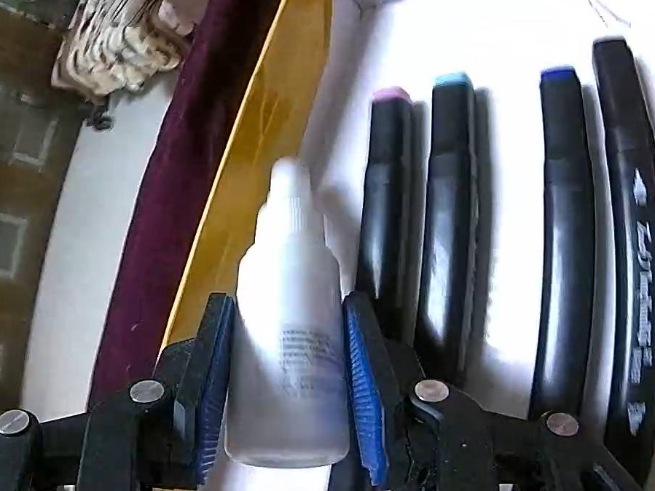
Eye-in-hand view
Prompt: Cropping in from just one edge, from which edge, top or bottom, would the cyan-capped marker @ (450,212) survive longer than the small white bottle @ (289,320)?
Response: Bottom

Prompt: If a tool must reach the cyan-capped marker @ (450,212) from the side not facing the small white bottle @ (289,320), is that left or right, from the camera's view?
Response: Right

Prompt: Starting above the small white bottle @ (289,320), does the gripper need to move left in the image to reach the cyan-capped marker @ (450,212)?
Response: No

